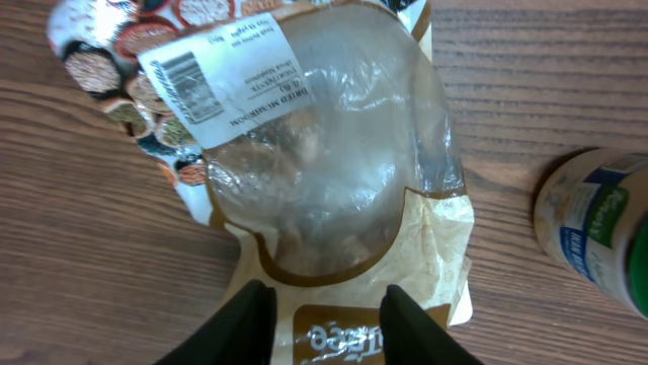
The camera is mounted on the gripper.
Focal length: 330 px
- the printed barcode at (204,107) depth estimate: 5 inches
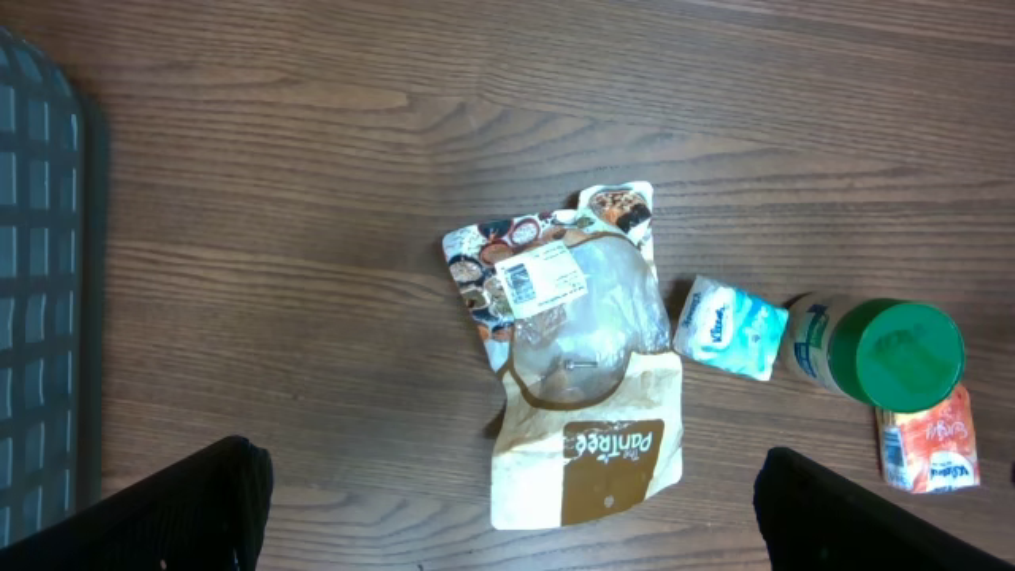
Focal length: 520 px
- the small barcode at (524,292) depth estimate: 12 inches
